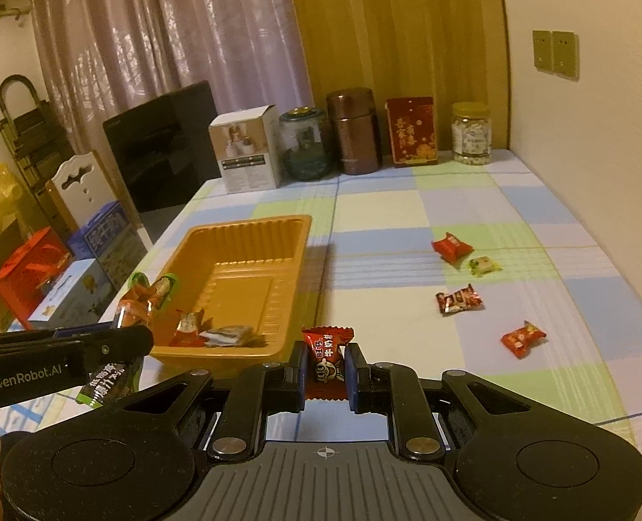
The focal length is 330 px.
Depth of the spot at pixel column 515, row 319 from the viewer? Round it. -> About 35 cm from the camera.
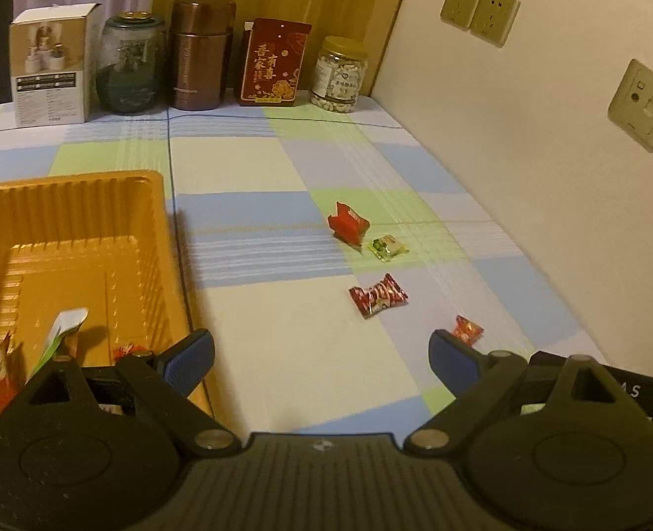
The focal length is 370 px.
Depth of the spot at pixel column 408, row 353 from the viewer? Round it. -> About 34 cm from the camera.
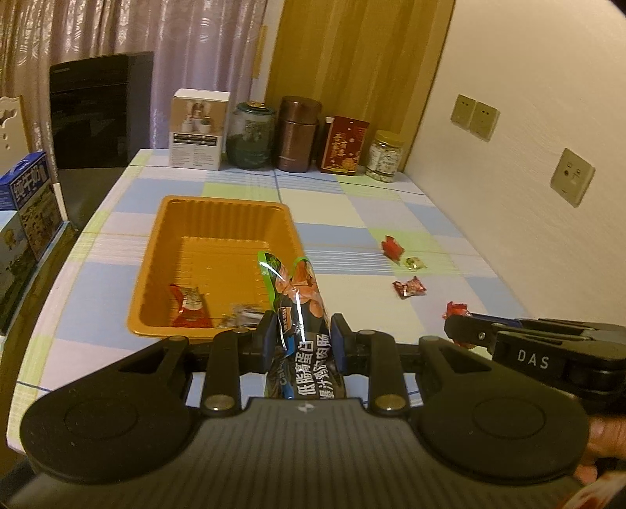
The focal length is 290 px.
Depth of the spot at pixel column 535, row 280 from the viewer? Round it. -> About 47 cm from the camera.
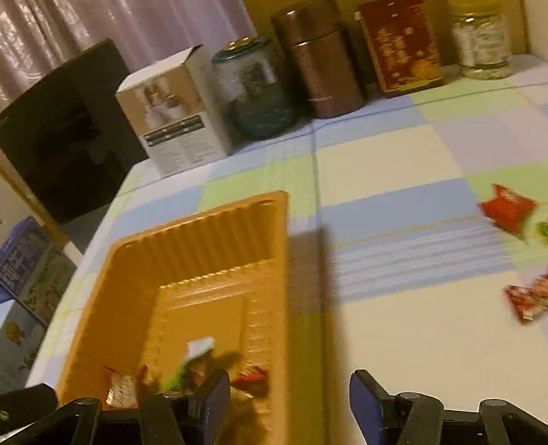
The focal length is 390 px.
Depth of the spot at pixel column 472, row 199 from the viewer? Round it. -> About 37 cm from the camera.
